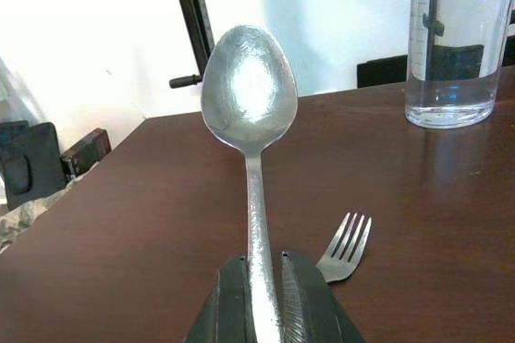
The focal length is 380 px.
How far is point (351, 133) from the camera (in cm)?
37.6
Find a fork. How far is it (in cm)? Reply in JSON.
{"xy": [345, 247], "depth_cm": 23.8}
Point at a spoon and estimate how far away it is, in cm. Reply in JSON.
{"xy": [249, 87], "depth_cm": 15.1}
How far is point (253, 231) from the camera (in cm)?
11.1
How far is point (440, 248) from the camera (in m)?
0.220
